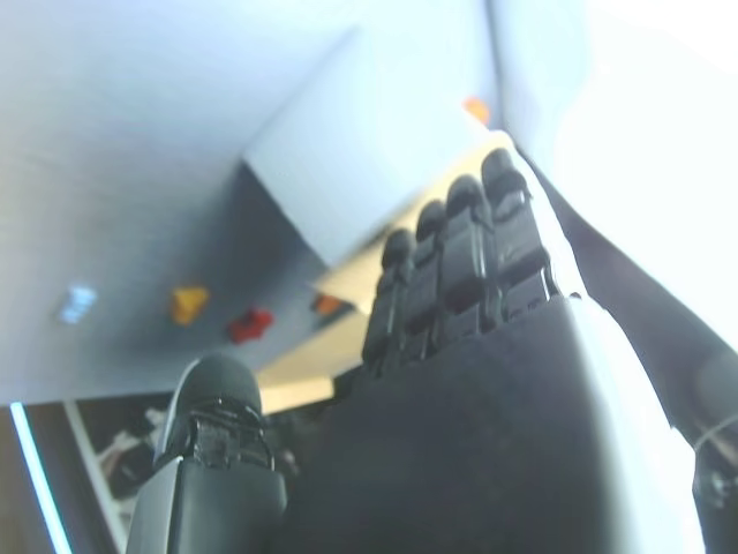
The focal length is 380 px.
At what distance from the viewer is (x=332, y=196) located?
10.86 inches

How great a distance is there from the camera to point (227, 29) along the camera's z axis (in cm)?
23.7

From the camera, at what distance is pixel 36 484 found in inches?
20.04

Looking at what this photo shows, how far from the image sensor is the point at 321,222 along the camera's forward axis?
276 millimetres

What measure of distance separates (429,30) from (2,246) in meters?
0.370

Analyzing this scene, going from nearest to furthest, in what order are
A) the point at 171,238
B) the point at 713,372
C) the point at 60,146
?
the point at 60,146 < the point at 171,238 < the point at 713,372

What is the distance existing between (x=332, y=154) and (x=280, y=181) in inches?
1.87

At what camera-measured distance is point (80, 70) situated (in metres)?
0.207

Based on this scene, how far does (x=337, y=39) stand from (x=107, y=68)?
15.6cm

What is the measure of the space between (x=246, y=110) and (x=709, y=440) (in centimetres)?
61.3

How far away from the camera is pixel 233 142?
0.983 ft

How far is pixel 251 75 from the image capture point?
0.269m

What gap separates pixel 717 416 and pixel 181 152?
642mm

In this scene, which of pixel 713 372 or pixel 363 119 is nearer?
pixel 363 119

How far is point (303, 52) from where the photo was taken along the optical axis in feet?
0.918

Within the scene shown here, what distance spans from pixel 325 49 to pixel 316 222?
5.26 inches

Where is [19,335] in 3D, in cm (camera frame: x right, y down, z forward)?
(-31.8, 3.4, 31.3)

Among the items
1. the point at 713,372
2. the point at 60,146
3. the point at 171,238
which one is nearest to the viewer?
the point at 60,146

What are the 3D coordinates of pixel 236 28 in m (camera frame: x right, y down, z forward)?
(-0.101, -0.170, 0.240)

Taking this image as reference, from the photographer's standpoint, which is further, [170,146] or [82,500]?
[82,500]

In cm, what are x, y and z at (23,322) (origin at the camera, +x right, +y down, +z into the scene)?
(-30.6, 2.3, 30.7)

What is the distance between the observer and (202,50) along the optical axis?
0.778ft

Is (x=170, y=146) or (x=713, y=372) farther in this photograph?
(x=713, y=372)
